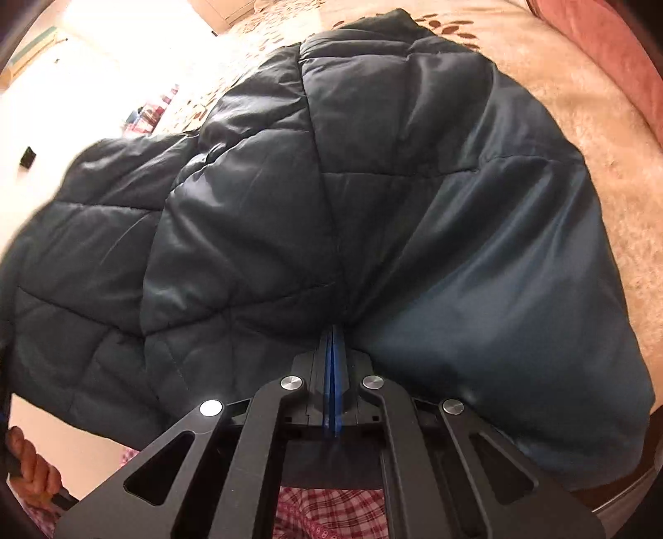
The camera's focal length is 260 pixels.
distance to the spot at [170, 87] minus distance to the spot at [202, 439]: 133 centimetres
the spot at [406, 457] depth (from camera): 5 centimetres
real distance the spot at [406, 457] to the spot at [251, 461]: 4 centimetres
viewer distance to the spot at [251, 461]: 5 centimetres
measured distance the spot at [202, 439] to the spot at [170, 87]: 242 centimetres
